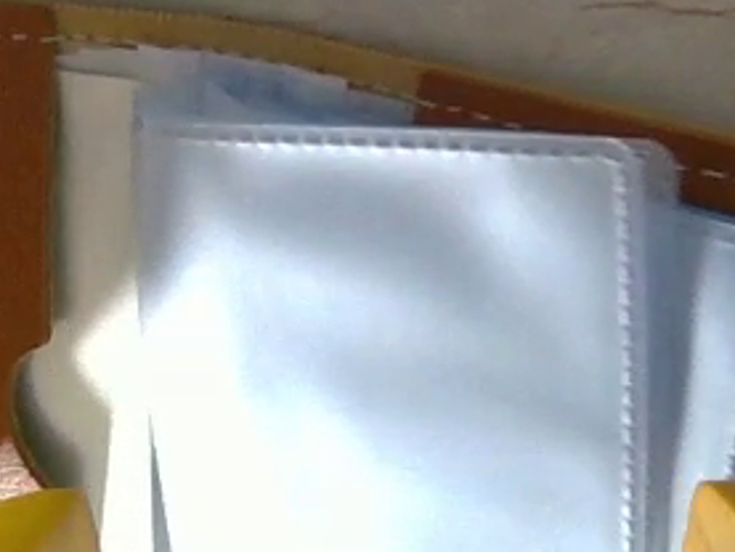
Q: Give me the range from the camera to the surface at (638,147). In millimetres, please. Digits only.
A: 86
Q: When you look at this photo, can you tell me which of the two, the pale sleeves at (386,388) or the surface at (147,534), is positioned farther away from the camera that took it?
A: surface at (147,534)
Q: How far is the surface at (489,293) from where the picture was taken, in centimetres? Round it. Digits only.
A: 9
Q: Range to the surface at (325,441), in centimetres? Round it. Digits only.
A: 11
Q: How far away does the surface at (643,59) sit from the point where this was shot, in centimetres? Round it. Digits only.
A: 10
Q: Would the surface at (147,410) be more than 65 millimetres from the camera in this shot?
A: yes
